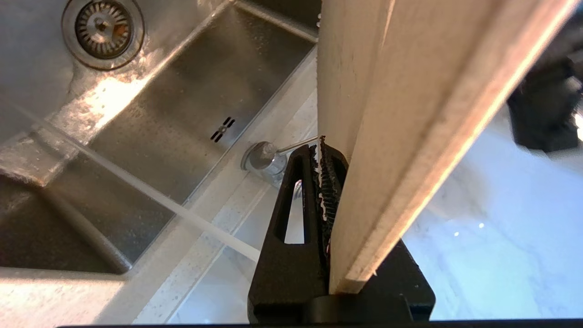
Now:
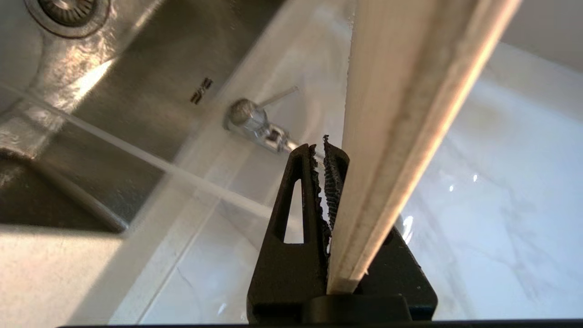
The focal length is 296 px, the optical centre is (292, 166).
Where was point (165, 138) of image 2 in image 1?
[180, 174]
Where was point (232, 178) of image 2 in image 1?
[244, 220]
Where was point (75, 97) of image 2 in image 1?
[96, 126]
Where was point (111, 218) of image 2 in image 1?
[115, 256]
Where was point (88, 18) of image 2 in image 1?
[120, 51]
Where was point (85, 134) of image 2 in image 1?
[100, 164]
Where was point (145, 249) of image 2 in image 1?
[146, 291]
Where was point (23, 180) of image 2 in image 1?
[31, 209]
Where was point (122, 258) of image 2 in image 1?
[121, 302]
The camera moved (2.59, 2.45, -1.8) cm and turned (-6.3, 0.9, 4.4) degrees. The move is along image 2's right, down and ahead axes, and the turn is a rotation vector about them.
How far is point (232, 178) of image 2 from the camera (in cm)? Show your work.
Same point in image 1: (244, 220)
Lens distortion: small
Without the rotation = (244, 220) rotated by (6.3, -0.9, -4.4) degrees = (243, 191)
Disparity in y = 191 − 178 = 13 px
Pixels from centre = 191 − 166 = 25 px
Depth = (focal length × move down − pixels from centre × move ahead) / disparity = (296 × 2.45 − 25 × (-1.8)) / 13 = (725.2 − (-45)) / 13 = 770.2 / 13 = 59.2 cm
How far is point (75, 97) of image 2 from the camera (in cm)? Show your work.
Same point in image 1: (96, 126)
Lens distortion: small
Without the rotation = (96, 126) rotated by (6.3, -0.9, -4.4) degrees = (82, 108)
Disparity in y = 108 − 97 = 11 px
Pixels from centre = 108 − 166 = -58 px
Depth = (focal length × move down − pixels from centre × move ahead) / disparity = (296 × 2.45 − (-58) × (-1.8)) / 11 = (725.2 − 104.4) / 11 = 620.8 / 11 = 56.4 cm
